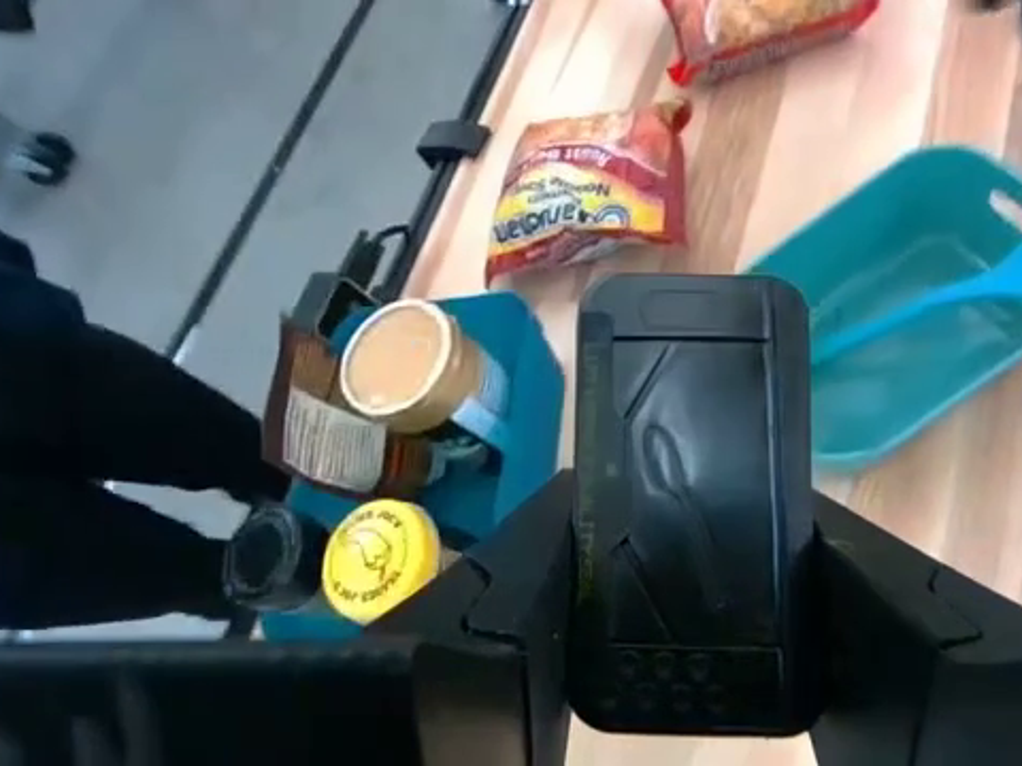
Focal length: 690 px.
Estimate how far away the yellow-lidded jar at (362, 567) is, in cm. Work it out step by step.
Physical span ≈ 5.0 cm
Opposite edges: (326, 595), (428, 519)
Span in pixels = √((428 − 326)² + (595 − 519)²) = 127 px
Depth = focal length × physical span ÷ span in pixels = 690 × 5.0 ÷ 127 = 27.2 cm
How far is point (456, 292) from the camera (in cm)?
46.8
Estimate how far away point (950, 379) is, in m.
0.334
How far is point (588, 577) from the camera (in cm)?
8.2
